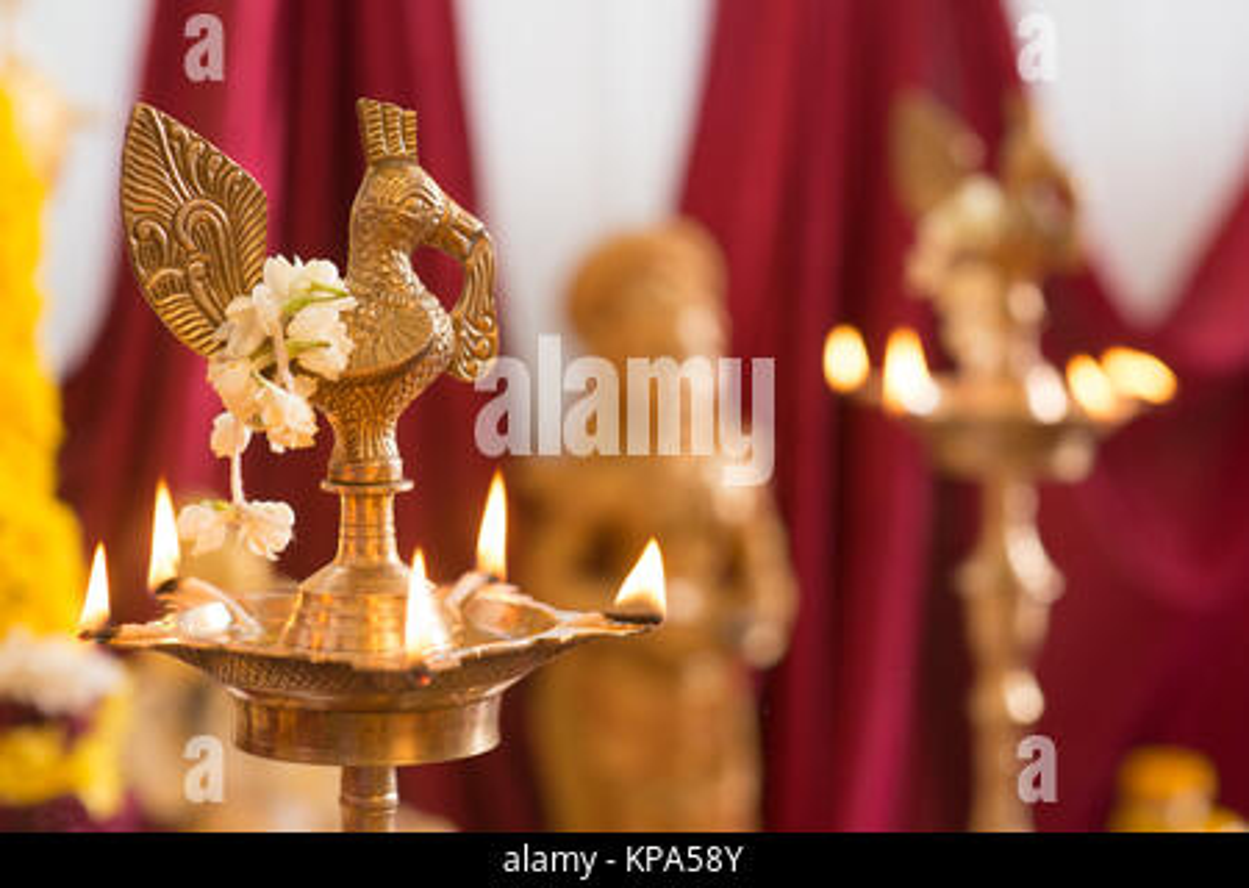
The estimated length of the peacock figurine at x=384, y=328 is sixteen centimetres.
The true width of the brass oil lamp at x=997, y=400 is seventeen centimetres.
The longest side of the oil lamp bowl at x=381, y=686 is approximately fifteen centimetres.
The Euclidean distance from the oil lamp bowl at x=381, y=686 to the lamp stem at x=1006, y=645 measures seventy centimetres.
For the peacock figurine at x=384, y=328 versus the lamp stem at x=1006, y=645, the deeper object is the lamp stem.
